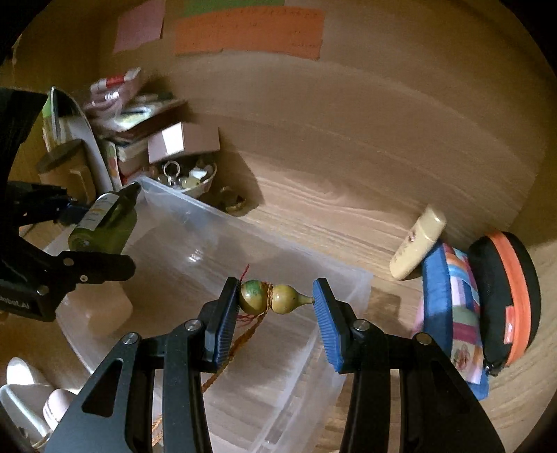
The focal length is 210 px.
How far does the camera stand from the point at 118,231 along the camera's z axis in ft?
0.392

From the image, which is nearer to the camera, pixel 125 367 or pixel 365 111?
pixel 125 367

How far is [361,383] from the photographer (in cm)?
4.8

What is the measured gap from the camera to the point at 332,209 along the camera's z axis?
10.67 inches

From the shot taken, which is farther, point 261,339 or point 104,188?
point 104,188

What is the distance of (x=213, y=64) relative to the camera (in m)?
0.201

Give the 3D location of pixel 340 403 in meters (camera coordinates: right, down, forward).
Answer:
(0.056, 0.146, 0.134)

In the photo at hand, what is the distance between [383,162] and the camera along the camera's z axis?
0.684 feet

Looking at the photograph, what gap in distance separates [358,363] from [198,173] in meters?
0.251

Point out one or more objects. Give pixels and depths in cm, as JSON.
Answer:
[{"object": "gourd charm", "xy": [273, 301], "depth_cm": 10.8}]

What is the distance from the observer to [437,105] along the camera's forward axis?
0.465 feet

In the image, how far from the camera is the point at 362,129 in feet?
0.644

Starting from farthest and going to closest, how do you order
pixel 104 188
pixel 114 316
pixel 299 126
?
pixel 104 188 → pixel 299 126 → pixel 114 316

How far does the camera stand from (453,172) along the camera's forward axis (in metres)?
0.173

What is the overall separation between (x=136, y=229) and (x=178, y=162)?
105 millimetres

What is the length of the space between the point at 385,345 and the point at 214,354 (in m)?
0.061

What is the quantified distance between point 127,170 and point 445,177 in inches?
15.45

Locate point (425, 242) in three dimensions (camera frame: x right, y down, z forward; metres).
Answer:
(0.160, 0.011, 0.189)
